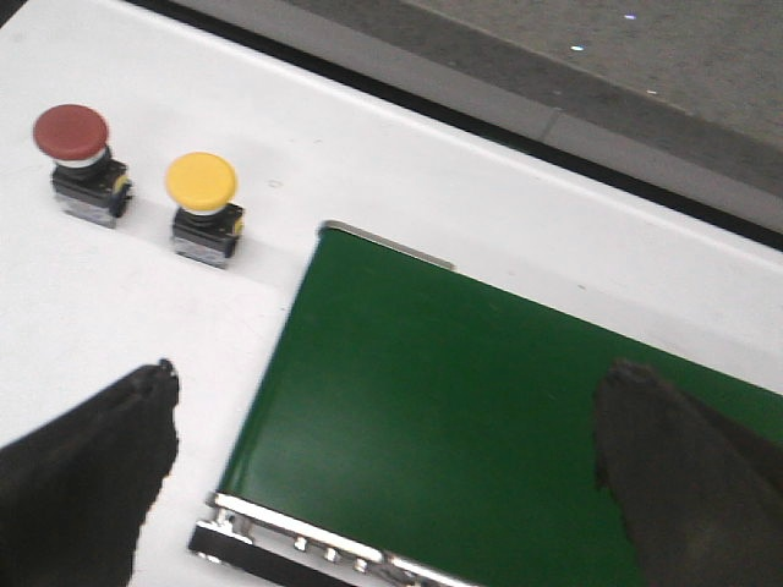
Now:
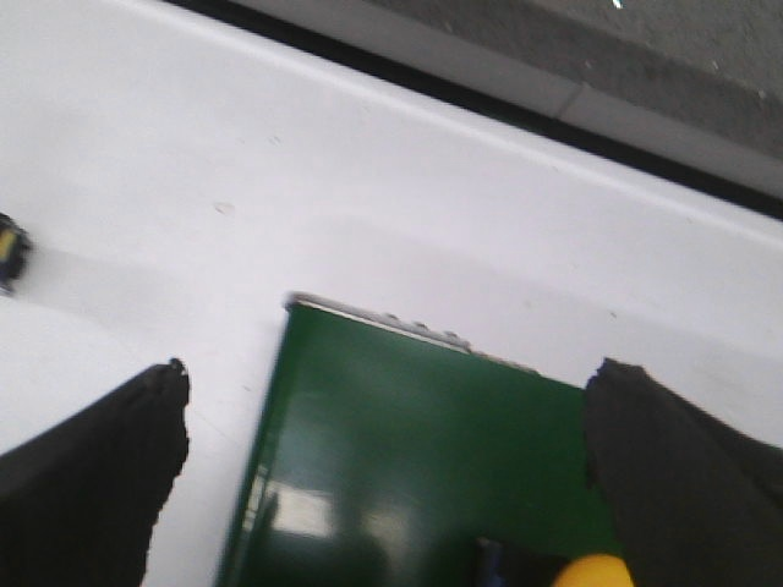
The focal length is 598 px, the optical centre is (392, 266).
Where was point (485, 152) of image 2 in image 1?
[481, 162]
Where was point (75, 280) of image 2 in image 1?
[167, 227]
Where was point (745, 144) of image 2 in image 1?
[684, 158]
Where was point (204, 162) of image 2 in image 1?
[266, 154]
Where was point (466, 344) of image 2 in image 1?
[454, 268]
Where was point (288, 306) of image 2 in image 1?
[320, 231]
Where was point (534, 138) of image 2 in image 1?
[521, 156]
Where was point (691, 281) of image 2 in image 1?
[648, 270]
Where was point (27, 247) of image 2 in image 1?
[135, 201]
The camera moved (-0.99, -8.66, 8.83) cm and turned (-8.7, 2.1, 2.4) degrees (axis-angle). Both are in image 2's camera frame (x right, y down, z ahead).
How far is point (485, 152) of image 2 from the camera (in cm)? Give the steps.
In image 1: (481, 162)
Lens distortion: small
Corrected for the turn = (481, 162) rotated by (8.7, -2.1, -2.4) degrees = (455, 63)
Disparity in y = 63 - 152 = -89 px
Pixels from centre = 63 - 266 = -203 px
Depth = (focal length * move down - pixels from centre * move ahead) / disparity = (598 * (-8.66) - (-203) * 8.83) / (-89) = (-5178.68 - (-1792.49)) / (-89) = -3386.19 / (-89) = 38.0 cm
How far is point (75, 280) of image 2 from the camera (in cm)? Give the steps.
In image 1: (167, 227)
Lens distortion: small
Corrected for the turn = (167, 227) rotated by (8.7, -2.1, -2.4) degrees = (133, 143)
Disparity in y = 143 - 280 = -137 px
Pixels from centre = 143 - 266 = -123 px
Depth = (focal length * move down - pixels from centre * move ahead) / disparity = (598 * (-8.66) - (-123) * 8.83) / (-137) = (-5178.68 - (-1086.09)) / (-137) = -4092.59 / (-137) = 29.9 cm
